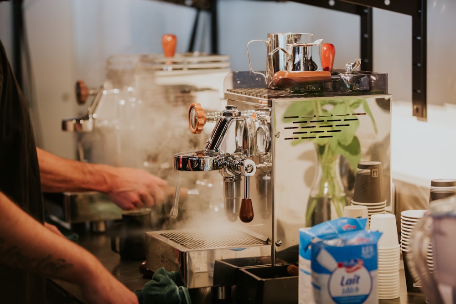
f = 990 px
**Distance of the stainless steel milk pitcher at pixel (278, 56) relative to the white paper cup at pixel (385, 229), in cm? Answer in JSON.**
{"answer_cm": 47.1}

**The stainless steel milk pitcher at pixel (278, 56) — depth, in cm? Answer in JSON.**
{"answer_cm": 222.4}

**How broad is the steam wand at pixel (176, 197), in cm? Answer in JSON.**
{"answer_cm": 0.9}

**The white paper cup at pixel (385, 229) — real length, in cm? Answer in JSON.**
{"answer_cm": 7.4}

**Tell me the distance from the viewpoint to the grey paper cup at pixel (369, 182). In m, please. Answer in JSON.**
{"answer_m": 2.166}

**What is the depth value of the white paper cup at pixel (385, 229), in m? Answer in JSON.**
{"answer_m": 2.031}

